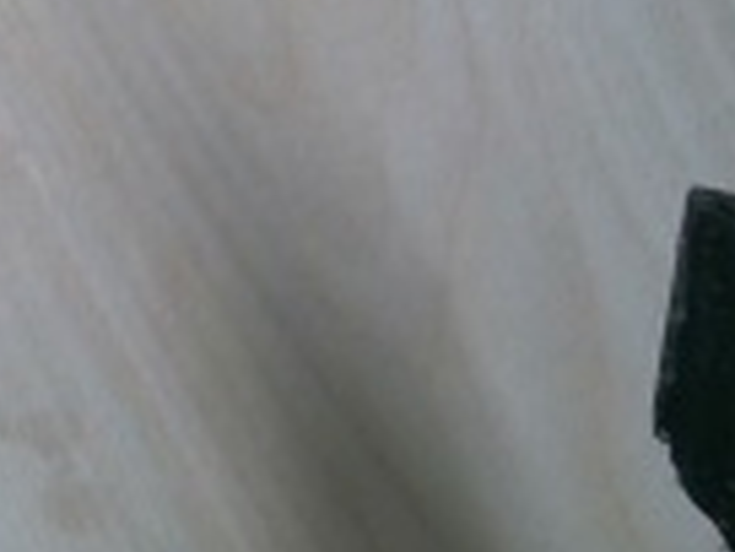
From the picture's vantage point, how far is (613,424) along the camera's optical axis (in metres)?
0.156

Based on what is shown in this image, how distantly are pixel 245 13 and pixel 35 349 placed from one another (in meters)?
0.052

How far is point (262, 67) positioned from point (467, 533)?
2.55 inches

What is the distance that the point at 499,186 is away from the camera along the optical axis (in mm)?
155

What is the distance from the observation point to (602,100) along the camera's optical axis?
156mm

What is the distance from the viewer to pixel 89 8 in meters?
0.152

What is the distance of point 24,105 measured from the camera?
151 mm

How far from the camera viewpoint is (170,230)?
0.152 m

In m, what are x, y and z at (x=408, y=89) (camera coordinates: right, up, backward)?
(0.005, 0.024, -0.155)

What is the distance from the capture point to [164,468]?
15.2 centimetres

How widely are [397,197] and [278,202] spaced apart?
0.050ft

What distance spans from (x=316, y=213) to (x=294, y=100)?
0.050 ft

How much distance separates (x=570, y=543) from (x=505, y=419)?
1.7cm

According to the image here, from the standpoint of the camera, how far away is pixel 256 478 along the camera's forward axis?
0.152 metres

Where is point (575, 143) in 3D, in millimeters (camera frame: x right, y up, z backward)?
(26, 17, -156)

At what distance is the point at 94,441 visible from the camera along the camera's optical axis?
0.495 ft

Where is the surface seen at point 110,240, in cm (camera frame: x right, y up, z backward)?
(-3.4, 0.5, -15.1)
